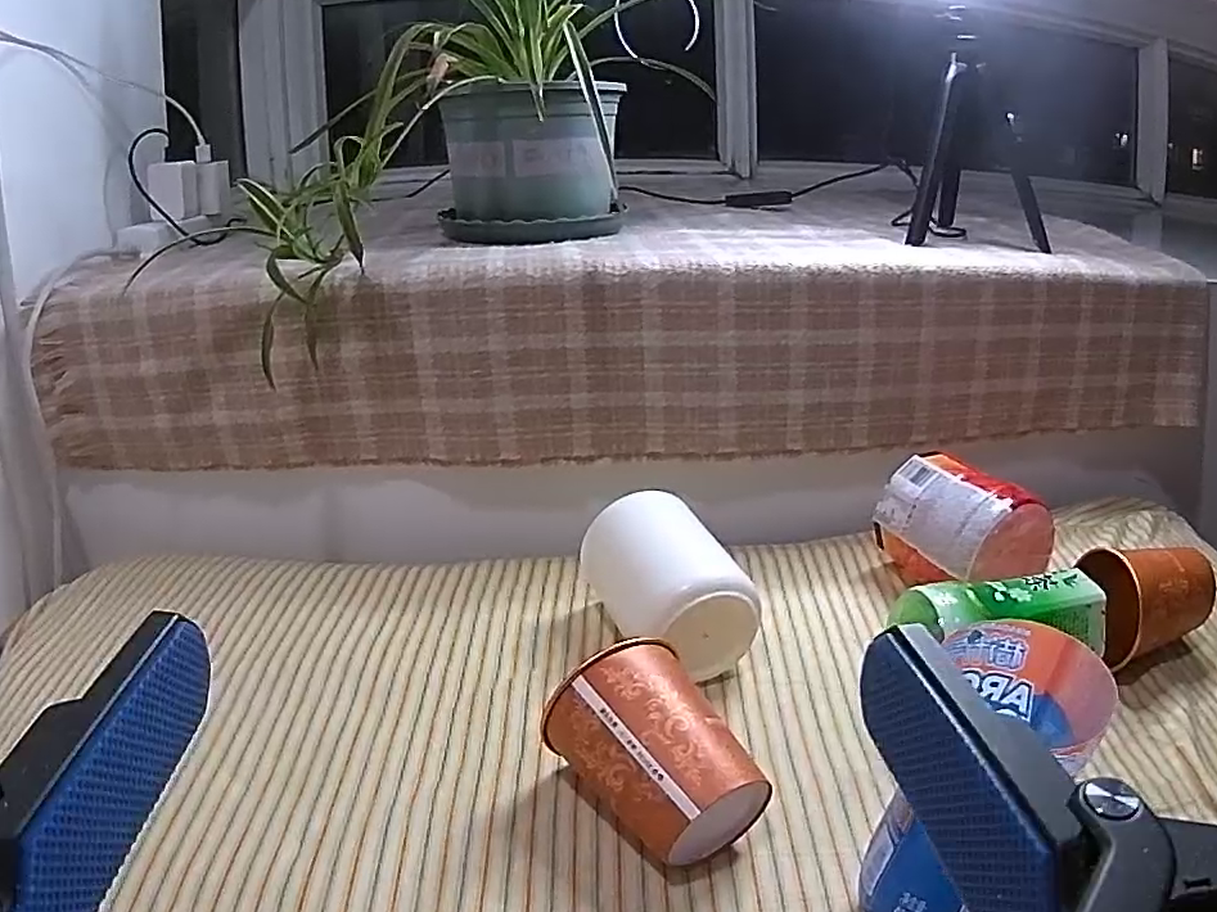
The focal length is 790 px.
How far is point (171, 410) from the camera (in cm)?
51.0
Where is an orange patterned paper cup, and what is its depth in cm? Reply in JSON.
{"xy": [654, 750], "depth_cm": 28.0}
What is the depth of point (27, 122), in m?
0.486
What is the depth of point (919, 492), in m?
0.438
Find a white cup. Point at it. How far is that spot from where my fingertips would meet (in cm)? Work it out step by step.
Where the fingertips would meet: at (526, 610), depth ≈ 13.1 cm
White cup: at (665, 583), depth ≈ 37.7 cm
Forward = object depth − fingertip depth = 37.7 − 13.1 = 24.6 cm
Right of the fingertips ≈ 6.8 cm
Down from the fingertips ≈ 5.3 cm
Total distance = √(forward² + right² + down²) = √(24.6² + 6.8² + 5.3²) = 26.1 cm
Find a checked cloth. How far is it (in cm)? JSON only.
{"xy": [629, 348], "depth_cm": 49.5}
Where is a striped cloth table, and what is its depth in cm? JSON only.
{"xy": [396, 875], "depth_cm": 28.2}
